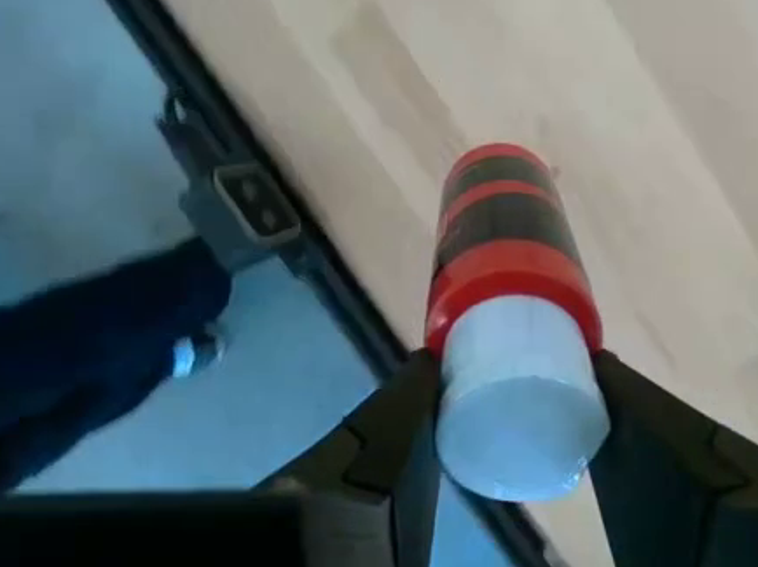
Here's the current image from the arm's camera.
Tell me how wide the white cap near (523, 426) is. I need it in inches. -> 0.9 inches.
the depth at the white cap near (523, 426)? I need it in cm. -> 8.6 centimetres.
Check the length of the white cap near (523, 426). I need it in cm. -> 3.3 centimetres.
